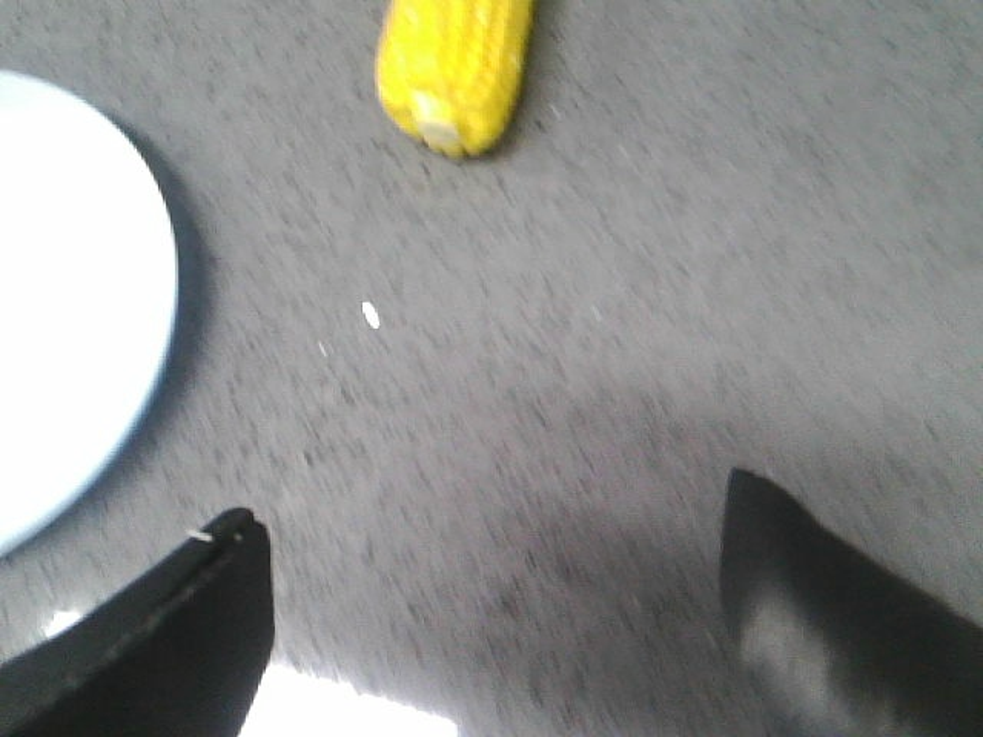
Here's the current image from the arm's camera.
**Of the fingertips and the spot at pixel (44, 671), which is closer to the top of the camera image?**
The fingertips.

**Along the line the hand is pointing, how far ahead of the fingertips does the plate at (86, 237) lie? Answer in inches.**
7.3in.

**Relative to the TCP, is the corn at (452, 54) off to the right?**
No.

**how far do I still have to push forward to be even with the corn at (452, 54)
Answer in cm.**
19.0cm.

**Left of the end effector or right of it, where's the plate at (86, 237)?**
Left.

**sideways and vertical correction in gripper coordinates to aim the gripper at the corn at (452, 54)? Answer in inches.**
0.7in left and 2.9in up.

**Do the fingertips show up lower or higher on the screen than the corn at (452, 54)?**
Lower.

